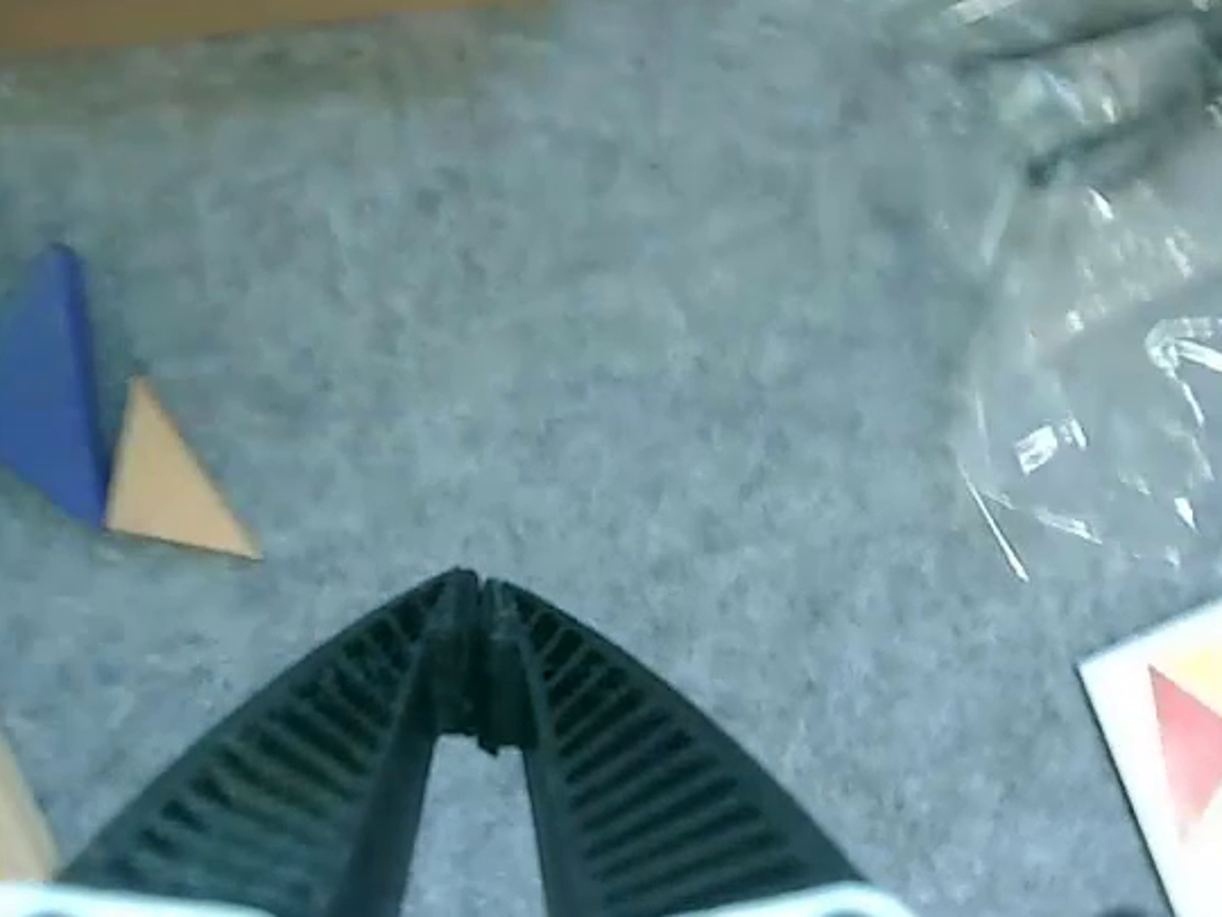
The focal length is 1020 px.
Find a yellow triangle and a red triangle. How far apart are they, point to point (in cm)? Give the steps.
Yellow triangle: pixel (164, 494), depth ≈ 23.8 cm
Red triangle: pixel (1198, 739), depth ≈ 25.6 cm
Difference in the image plane ≈ 26.0 cm
Depth difference = 25.6 - 23.8 = 1.8 cm
Total distance = √(difference in the image plane² + depth difference²) = √(26.0² + 1.8²) = 26.1 cm
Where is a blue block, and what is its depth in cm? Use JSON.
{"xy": [21, 399], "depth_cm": 24.0}
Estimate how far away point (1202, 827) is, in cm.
25.5
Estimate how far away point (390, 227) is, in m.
0.255
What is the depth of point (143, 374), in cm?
24.9
